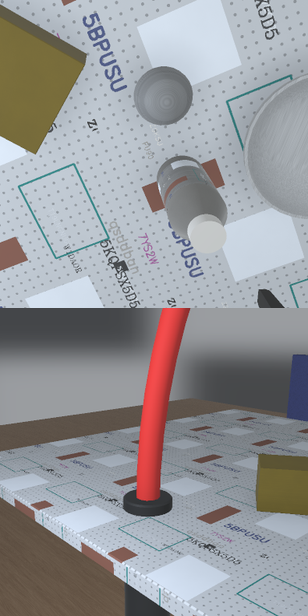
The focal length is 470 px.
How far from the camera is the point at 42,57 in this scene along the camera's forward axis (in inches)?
15.32

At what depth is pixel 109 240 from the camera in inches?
21.27

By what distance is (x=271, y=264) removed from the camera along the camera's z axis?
573 millimetres

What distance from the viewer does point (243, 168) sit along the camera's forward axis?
20.89 inches

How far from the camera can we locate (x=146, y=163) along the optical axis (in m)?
0.52

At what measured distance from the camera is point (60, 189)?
1.686 ft

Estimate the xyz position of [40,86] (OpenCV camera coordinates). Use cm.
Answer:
(-9.7, -5.8, 39.6)

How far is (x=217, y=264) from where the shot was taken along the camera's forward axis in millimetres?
565

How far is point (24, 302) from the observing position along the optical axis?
0.55 metres

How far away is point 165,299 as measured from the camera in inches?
22.56
